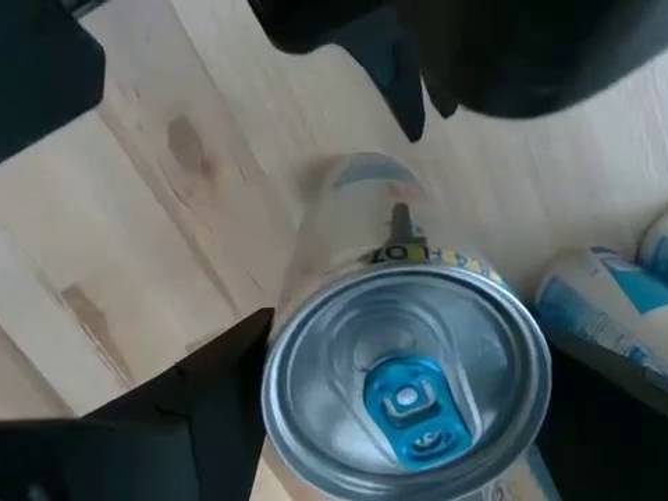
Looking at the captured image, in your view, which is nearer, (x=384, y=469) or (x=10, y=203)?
(x=384, y=469)

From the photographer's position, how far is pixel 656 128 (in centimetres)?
19.4

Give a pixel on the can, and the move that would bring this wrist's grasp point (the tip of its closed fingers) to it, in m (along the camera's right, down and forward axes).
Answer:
(404, 365), offset (-0.005, 0.001, -0.033)

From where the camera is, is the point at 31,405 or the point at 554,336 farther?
the point at 31,405

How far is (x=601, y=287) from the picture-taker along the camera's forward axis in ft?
0.590

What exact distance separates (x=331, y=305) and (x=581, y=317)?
14.3 centimetres

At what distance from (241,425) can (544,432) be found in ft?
0.189

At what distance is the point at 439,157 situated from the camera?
0.660ft

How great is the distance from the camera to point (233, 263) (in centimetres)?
26.5

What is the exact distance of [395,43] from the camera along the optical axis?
0.405ft

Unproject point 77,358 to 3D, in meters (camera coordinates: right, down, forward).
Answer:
(-0.157, 0.066, 0.285)

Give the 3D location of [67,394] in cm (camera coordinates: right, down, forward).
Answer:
(-16.8, 9.1, 29.3)

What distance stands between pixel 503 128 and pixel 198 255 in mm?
176

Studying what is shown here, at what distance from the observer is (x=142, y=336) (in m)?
0.280

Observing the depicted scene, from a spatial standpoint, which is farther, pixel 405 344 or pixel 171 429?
pixel 405 344

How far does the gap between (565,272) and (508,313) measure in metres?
0.149

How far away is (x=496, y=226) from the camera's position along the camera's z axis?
0.691 feet

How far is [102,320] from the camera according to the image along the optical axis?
27.7 centimetres
